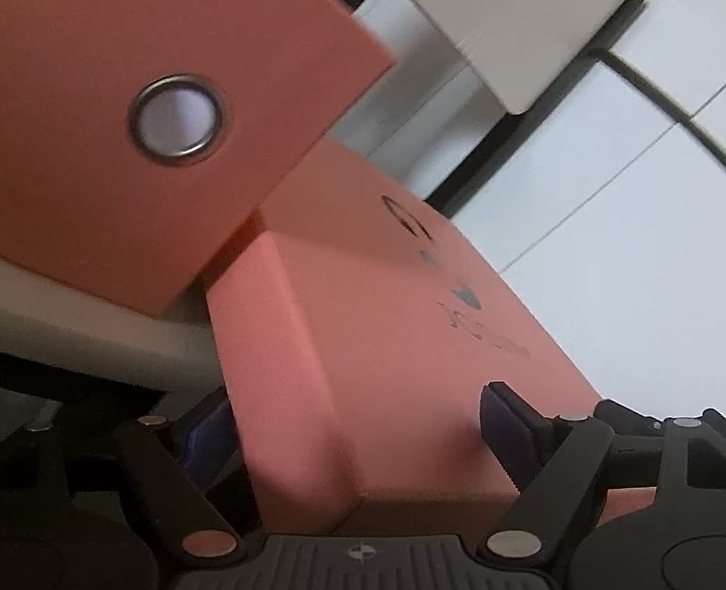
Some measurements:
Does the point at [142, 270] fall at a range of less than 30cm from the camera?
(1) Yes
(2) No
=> (1)
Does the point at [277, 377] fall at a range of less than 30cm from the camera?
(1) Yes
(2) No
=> (1)
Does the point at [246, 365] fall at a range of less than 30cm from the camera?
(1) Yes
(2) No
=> (1)
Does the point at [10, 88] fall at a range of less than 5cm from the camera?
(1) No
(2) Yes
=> (1)
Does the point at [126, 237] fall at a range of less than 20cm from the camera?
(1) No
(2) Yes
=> (2)
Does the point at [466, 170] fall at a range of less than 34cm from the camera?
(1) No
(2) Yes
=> (1)
